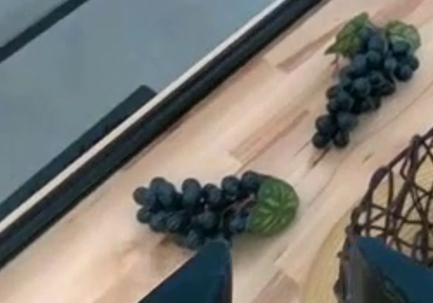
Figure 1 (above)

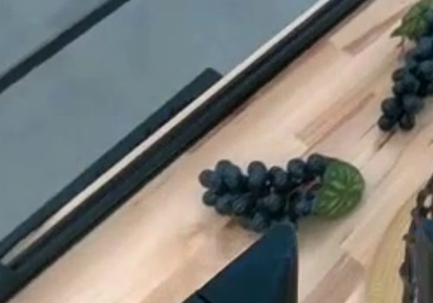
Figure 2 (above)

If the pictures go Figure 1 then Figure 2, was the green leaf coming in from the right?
No
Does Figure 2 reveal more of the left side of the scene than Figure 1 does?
Yes
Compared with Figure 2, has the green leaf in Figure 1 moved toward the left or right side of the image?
Left
